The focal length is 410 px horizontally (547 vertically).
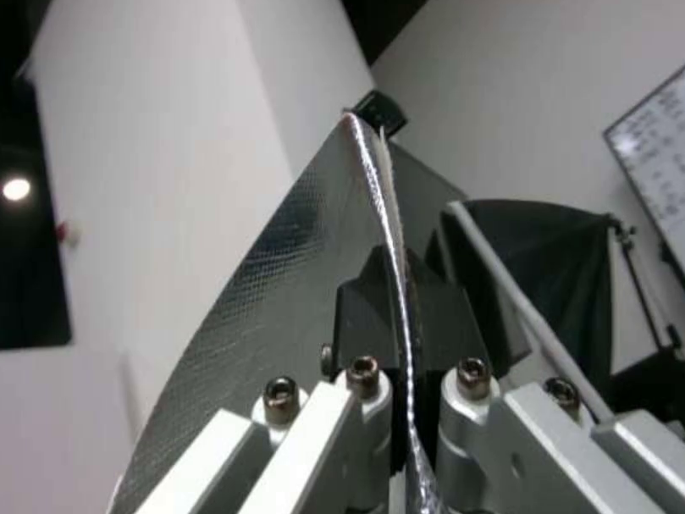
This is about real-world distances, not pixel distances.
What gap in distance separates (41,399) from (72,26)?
1401mm

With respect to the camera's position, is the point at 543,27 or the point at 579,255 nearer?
the point at 579,255

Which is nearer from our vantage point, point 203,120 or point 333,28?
point 203,120

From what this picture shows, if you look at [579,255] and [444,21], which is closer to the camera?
[579,255]

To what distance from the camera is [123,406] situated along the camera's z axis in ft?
4.719

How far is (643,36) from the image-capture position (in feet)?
7.325

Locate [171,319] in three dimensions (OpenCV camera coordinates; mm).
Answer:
(-575, 159, 1415)

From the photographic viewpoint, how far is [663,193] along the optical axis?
2.038 metres

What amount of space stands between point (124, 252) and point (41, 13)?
4.164 ft

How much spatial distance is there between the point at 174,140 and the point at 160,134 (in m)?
0.093

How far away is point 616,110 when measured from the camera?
229.8 cm

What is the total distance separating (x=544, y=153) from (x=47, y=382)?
2.604 metres

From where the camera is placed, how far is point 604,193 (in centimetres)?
232.6

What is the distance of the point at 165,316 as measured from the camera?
1.433m

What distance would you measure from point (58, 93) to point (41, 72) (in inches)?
7.06

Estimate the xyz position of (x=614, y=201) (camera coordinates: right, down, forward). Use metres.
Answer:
(1.564, -0.241, 2.294)

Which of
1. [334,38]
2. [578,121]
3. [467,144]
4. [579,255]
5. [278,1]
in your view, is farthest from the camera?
[467,144]

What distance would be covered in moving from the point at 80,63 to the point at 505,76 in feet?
7.870

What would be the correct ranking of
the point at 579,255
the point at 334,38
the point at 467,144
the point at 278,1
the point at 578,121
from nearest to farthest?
the point at 579,255 < the point at 278,1 < the point at 334,38 < the point at 578,121 < the point at 467,144

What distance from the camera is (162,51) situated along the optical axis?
1558 mm

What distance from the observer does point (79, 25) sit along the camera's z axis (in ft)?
6.399

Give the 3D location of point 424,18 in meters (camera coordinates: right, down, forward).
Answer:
(0.612, -1.327, 3.026)

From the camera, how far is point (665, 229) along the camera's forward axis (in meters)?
2.027
